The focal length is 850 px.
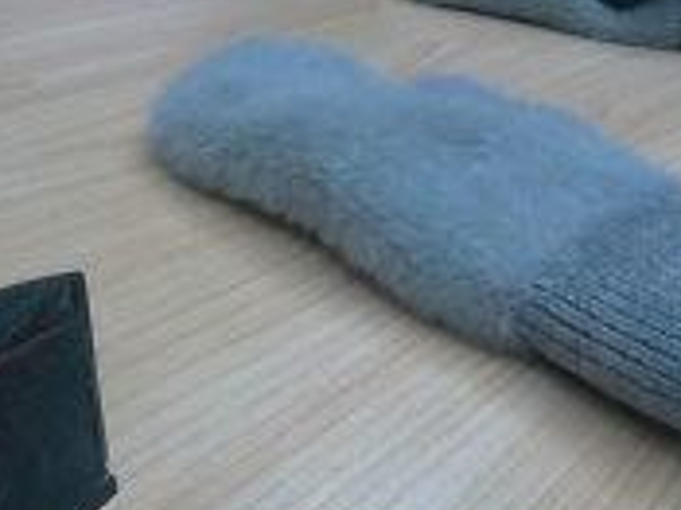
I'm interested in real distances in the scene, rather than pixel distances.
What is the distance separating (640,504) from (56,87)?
26.2 cm

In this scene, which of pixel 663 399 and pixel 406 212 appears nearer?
pixel 663 399

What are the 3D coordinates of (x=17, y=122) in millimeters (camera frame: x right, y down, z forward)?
(-110, -45, 305)

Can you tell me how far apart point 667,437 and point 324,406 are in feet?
0.255

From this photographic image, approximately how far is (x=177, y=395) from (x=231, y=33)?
242 millimetres

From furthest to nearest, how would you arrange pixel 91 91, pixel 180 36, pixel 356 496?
1. pixel 180 36
2. pixel 91 91
3. pixel 356 496

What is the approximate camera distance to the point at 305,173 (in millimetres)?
238

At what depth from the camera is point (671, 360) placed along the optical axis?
0.170 meters

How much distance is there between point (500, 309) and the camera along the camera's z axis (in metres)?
0.200

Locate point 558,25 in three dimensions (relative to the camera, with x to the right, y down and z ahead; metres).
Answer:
(0.111, -0.116, 0.421)

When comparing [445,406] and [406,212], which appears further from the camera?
[406,212]

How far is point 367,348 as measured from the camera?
207 millimetres

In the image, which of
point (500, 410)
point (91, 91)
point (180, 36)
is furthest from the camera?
point (180, 36)

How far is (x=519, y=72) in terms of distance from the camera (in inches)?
14.61

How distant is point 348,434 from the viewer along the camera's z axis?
0.182m

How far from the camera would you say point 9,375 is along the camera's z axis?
0.074m

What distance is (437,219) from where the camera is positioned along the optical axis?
0.216 m

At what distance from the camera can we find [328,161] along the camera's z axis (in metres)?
0.235

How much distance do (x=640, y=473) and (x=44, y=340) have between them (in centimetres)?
13.7

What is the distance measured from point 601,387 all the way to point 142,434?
0.101 m

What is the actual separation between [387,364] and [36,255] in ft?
0.336

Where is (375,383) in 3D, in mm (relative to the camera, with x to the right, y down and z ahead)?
(9, 30, 196)

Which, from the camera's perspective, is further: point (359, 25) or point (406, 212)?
point (359, 25)
